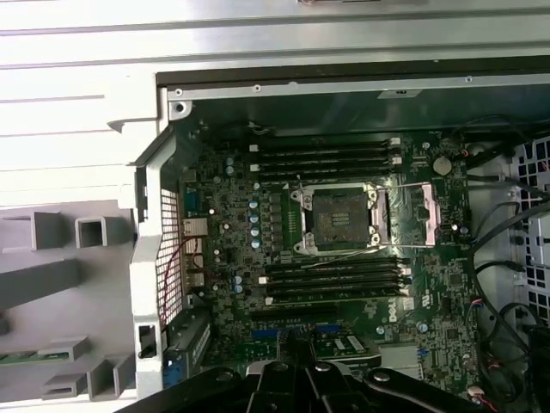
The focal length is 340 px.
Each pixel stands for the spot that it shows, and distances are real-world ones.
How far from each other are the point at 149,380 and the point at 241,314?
0.158 m

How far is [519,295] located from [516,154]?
0.524 feet

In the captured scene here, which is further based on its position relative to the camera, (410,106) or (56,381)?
(56,381)

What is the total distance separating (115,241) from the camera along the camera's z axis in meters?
0.353

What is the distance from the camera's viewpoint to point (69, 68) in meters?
0.381

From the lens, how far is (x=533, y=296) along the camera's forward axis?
1.200 ft

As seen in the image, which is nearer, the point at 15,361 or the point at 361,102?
the point at 361,102

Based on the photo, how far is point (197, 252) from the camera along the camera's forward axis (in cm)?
33.3

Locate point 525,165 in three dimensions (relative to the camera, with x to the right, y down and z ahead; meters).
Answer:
(0.274, -0.050, 0.367)

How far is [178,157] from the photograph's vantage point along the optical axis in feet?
0.832

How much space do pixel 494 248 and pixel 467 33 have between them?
24.6 centimetres

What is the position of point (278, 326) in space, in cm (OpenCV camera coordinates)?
(0.5, 12.2, 35.9)

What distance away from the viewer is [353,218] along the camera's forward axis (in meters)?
0.362

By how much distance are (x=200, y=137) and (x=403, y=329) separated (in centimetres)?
28.9

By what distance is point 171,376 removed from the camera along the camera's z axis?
0.772 feet

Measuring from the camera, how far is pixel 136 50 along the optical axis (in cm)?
38.2
